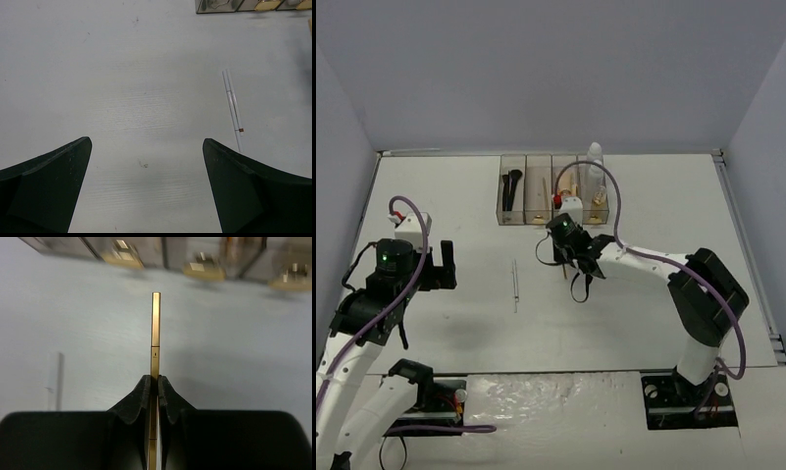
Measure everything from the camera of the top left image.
**Question:** The gripper must shift which way to line up with the thin white pencil at (232, 109), left or right? Format: JSON
**Answer:** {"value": "right"}

**Question:** Along the gripper's axis, how far is the thin white pencil at (232, 109) ahead of the jaws (inches)? Roughly is fine. Format: JSON
**Answer:** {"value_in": 6}

